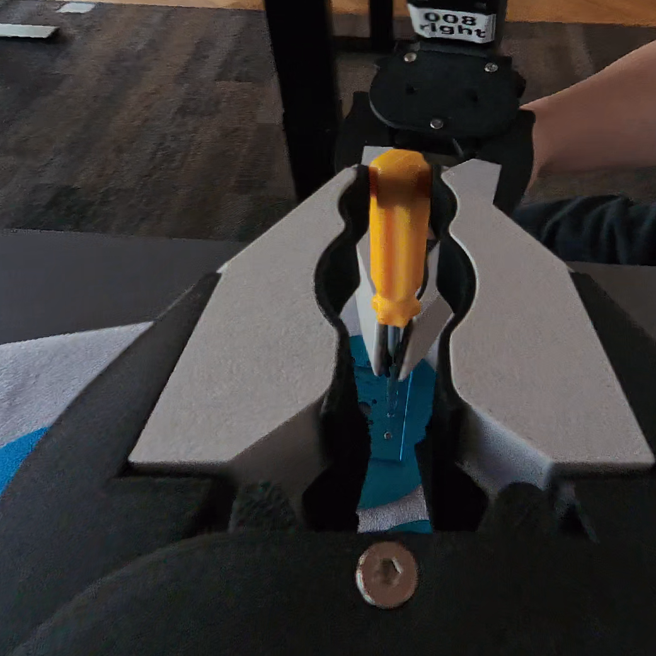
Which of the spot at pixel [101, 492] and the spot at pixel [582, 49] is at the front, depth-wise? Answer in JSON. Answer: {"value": "spot at pixel [101, 492]"}
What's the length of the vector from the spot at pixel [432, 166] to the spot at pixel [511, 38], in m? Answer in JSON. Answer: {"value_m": 1.88}
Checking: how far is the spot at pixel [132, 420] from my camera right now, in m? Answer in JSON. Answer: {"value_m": 0.08}
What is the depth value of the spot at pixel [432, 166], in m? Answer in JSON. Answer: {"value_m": 0.13}
